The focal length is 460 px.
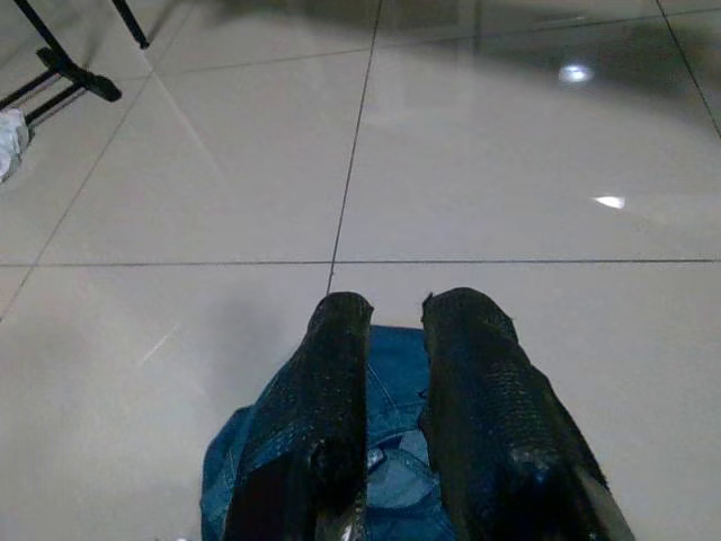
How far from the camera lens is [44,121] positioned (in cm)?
108.7

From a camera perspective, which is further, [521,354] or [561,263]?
[561,263]

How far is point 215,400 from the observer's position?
1.961 ft

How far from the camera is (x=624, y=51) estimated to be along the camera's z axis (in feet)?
2.796

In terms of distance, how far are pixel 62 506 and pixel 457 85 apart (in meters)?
0.903

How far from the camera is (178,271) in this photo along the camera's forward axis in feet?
2.462

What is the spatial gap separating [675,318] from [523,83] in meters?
0.502

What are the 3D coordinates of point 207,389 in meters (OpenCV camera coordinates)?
(-0.208, 0.165, 0.609)

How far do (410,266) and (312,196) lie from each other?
229 millimetres

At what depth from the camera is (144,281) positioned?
75.3 cm

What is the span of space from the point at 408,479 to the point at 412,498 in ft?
0.060

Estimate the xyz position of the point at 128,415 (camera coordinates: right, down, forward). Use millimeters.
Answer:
(-316, 200, 610)

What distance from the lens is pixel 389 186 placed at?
770mm

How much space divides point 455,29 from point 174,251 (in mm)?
732

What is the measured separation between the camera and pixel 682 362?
1.762ft

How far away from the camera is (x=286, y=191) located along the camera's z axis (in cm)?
80.6

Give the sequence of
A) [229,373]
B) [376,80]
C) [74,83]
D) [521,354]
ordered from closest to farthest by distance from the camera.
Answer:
[521,354], [229,373], [376,80], [74,83]

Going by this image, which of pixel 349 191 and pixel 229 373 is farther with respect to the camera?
pixel 349 191

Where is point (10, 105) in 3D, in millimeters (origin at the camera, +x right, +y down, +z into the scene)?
(-896, -409, 1150)

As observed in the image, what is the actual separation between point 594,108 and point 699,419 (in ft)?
1.766

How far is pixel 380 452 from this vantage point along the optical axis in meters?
0.462

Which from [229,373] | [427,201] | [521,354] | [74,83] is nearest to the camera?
[521,354]

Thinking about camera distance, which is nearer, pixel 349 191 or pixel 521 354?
pixel 521 354
